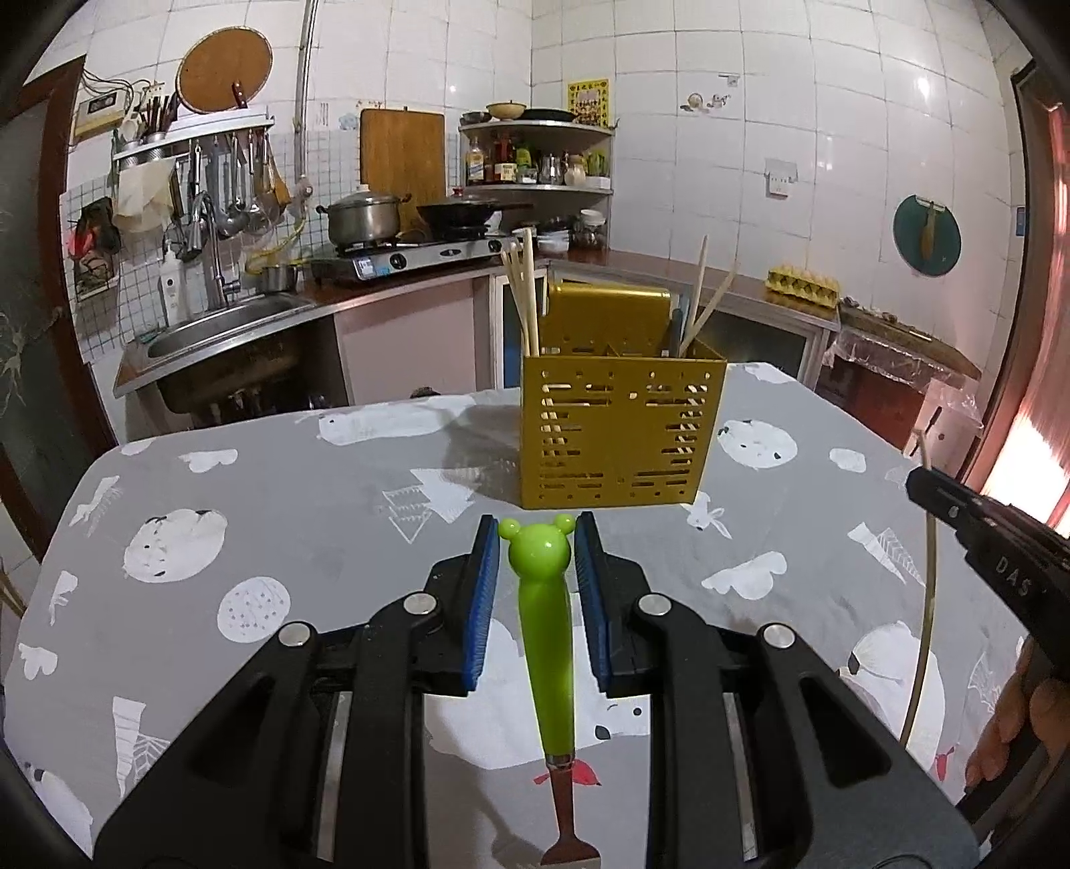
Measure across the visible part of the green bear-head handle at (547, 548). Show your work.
True size ≈ 1.7 cm
Edges: (508, 552), (570, 546)
Size in the image = √((570 - 508)² + (552 - 546)²) = 62 px
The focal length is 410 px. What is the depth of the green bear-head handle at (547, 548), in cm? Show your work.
Distance from the camera = focal length × true size / size in the image = 410 × 1.7 / 62 = 11.2 cm
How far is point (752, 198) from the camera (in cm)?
142.7
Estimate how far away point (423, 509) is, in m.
0.33
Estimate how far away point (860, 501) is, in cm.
32.9
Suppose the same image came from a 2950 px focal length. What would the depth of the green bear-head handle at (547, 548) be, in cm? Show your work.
Distance from the camera = focal length × true size / size in the image = 2950 × 1.7 / 62 = 80.9 cm
